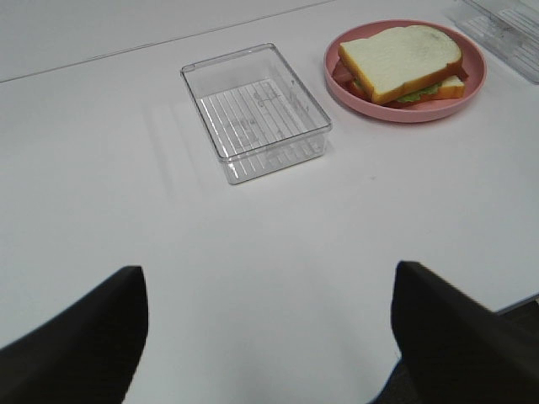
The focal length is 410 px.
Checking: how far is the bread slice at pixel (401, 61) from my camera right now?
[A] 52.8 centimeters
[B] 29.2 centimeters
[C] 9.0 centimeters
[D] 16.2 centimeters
[A]
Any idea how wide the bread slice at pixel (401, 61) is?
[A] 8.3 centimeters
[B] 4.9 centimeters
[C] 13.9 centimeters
[C]
